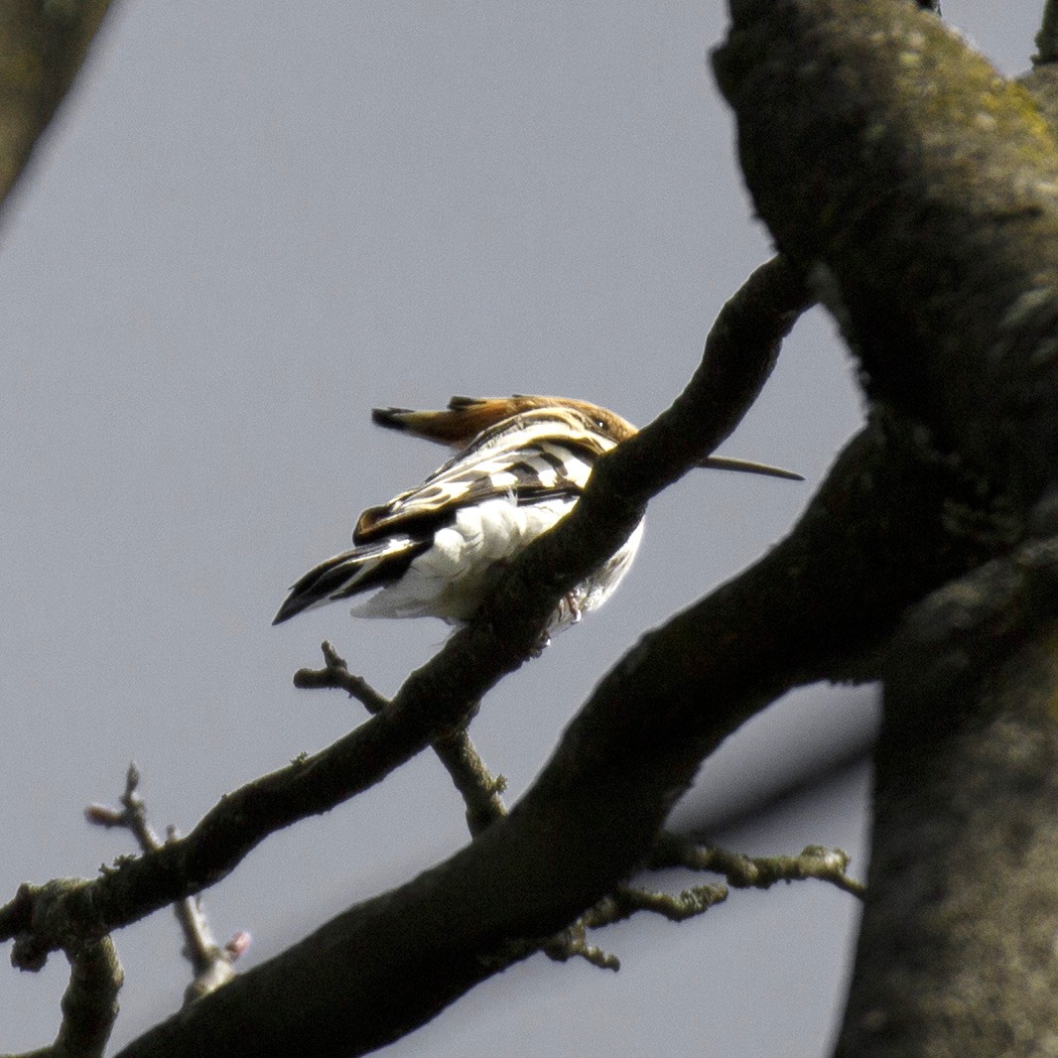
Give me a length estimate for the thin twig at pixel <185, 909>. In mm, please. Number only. 91
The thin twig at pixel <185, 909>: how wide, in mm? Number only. 10
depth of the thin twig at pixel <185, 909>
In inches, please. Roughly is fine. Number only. 36
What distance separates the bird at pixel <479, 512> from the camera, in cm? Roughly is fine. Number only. 101
